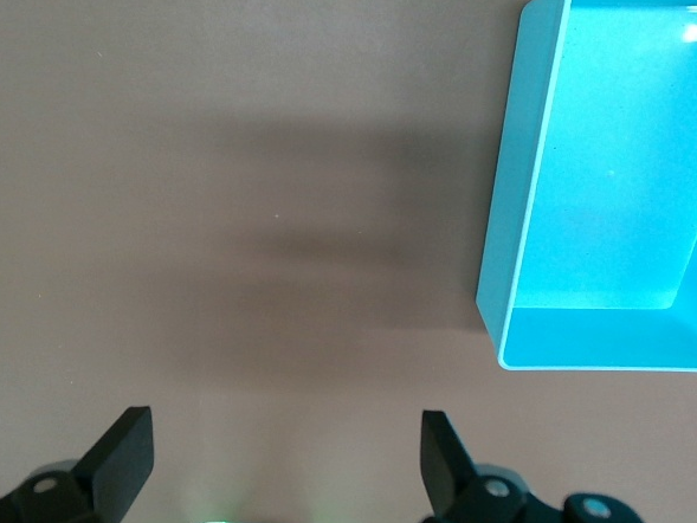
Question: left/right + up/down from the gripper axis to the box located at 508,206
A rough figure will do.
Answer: right by 18 cm, up by 7 cm

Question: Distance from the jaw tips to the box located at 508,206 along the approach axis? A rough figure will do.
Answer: approx. 25 cm

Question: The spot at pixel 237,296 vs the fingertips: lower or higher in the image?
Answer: higher

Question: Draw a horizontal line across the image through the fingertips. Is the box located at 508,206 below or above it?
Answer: above

